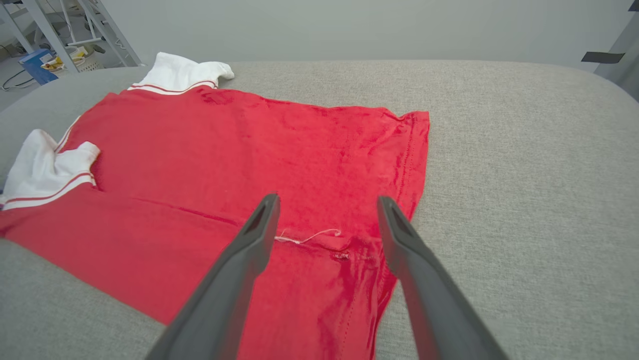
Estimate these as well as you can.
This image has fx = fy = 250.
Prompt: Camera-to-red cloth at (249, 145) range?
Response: Around 10.2 inches.

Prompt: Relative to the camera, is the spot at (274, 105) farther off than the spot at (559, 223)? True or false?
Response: True.

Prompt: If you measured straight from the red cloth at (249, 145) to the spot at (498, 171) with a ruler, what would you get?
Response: Around 9.3 inches.

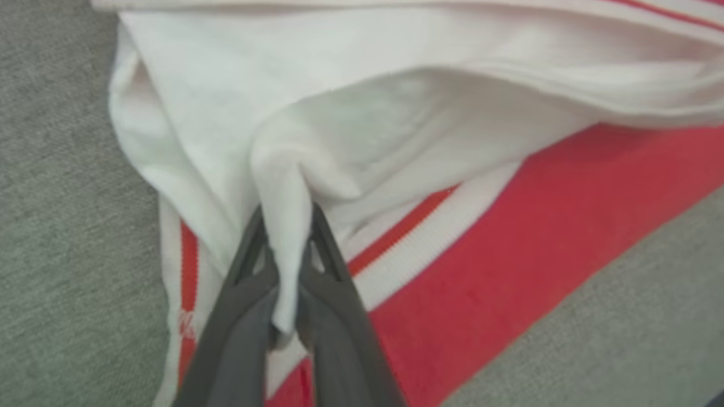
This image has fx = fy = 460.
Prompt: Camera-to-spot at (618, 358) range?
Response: Around 5.9 inches.

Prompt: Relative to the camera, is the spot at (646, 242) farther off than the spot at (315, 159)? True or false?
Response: True.

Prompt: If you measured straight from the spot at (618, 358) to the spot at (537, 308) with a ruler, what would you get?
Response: Around 1.3 inches.

